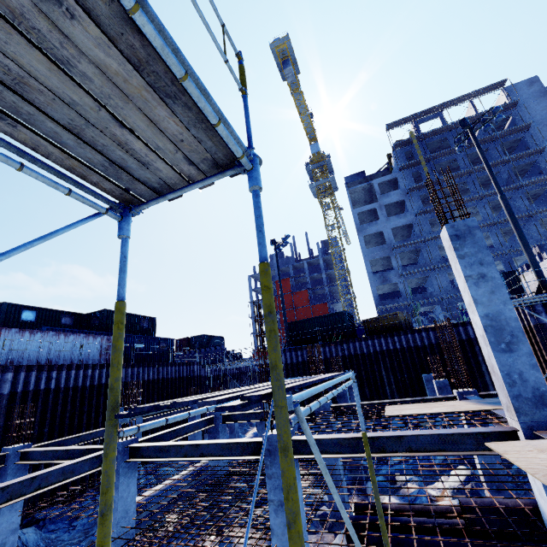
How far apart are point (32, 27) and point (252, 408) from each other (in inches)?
664

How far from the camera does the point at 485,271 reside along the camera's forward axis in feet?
18.5

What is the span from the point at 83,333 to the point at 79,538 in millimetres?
11937

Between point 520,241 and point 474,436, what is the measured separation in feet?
44.4

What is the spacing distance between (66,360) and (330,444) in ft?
63.4

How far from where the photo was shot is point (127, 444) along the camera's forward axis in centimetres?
795

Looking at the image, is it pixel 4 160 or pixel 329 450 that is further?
pixel 329 450

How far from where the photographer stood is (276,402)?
177cm

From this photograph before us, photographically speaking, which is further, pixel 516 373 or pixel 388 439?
pixel 388 439

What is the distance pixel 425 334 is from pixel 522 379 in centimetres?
1761

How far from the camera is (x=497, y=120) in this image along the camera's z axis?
15891 mm

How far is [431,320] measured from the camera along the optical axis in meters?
41.7

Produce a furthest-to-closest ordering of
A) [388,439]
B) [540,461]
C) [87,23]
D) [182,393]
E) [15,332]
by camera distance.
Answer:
[182,393] → [15,332] → [388,439] → [540,461] → [87,23]

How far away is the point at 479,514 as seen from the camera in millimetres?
6406

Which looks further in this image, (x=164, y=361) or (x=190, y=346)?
(x=190, y=346)

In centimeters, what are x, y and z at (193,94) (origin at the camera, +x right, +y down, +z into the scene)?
(-49, -109, 167)

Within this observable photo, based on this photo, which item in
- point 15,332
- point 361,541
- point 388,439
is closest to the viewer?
point 388,439

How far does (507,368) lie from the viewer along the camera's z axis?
16.7 ft

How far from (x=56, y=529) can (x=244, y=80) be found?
754 inches

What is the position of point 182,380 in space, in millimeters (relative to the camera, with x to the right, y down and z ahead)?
(-8118, 9566, 24391)

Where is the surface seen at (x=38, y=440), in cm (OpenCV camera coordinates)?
(-1197, 850, 1391)

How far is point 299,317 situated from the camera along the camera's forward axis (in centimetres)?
6406

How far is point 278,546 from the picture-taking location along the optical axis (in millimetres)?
5676
